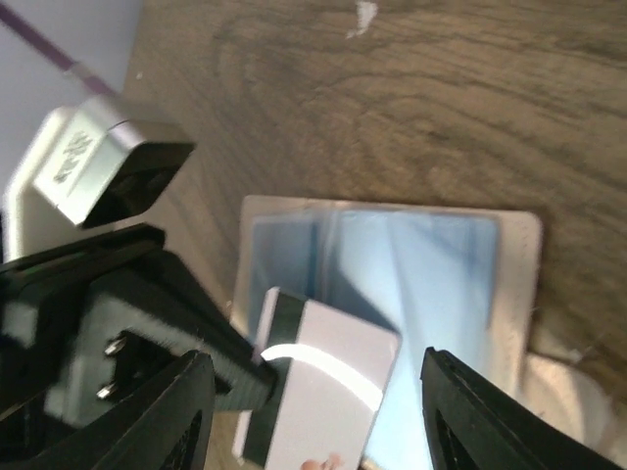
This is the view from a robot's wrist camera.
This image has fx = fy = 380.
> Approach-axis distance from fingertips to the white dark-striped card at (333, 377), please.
Around 3.7 centimeters
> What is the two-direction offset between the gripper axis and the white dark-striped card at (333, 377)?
0.6 centimeters right; 3.9 centimeters down
